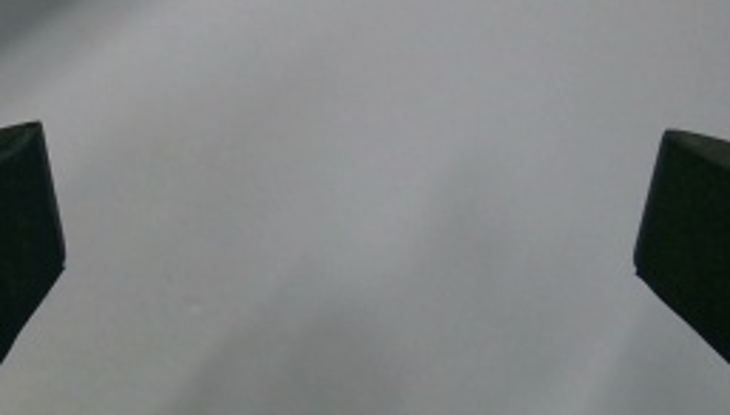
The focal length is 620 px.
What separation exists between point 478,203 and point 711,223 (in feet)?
0.257

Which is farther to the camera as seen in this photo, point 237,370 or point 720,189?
point 237,370

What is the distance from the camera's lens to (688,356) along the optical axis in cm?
14.7

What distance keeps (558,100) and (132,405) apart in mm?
137

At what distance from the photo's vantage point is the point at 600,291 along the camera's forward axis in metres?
0.154

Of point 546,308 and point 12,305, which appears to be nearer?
point 12,305

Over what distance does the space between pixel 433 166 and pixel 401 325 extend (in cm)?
4.5

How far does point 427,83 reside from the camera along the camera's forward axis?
180mm

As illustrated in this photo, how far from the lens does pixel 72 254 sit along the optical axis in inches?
5.94

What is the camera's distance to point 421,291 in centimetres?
15.1

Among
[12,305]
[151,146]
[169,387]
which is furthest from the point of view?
[151,146]

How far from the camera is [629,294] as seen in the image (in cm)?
15.4

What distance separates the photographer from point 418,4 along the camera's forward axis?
0.641 ft

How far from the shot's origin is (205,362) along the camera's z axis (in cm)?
14.1

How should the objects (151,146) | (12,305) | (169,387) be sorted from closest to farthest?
(12,305) → (169,387) → (151,146)

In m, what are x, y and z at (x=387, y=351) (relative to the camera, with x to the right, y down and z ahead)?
(0.005, 0.032, 0.144)

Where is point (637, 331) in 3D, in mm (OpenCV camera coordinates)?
(62, 28, 149)

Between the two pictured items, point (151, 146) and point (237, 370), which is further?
point (151, 146)

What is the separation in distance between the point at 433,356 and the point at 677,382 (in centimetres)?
5.3

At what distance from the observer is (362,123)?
17.3cm

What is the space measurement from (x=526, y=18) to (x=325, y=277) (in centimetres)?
10.6

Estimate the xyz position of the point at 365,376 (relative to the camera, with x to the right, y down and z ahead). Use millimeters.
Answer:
(0, 38, 141)

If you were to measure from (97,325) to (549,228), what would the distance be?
4.45 inches
